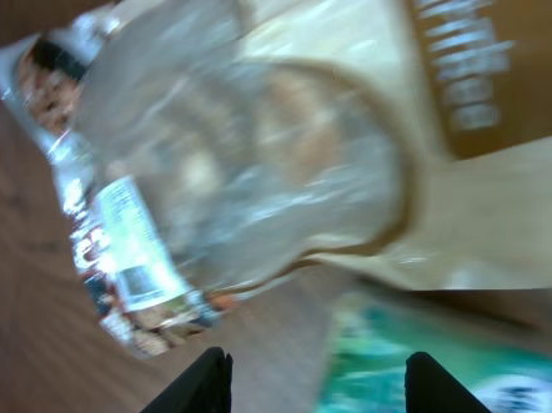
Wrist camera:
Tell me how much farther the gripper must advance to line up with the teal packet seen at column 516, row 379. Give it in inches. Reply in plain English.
The forward offset of the teal packet seen at column 516, row 379 from the gripper's fingertips along the gripper's axis is 0.7 in.
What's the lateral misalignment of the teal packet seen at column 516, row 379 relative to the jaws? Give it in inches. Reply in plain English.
Seen from the wrist camera, the teal packet seen at column 516, row 379 is offset from the fingertips by 2.2 in to the right.
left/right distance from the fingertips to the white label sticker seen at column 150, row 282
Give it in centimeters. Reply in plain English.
Measured sideways from the fingers, the position of the white label sticker seen at column 150, row 282 is 7.0 cm to the left.
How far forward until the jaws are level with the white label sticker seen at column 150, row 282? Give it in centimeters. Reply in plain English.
In the gripper's forward direction, the gap from the tips to the white label sticker seen at column 150, row 282 measures 6.1 cm.
